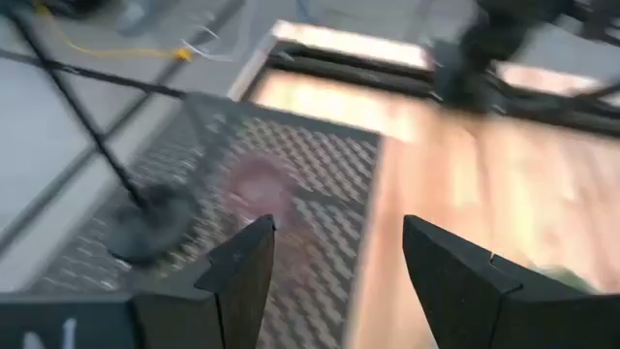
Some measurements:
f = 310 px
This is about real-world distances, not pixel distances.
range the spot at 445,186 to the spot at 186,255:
36.7 cm
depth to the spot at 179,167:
27.8 cm
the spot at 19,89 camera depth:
177.9 cm
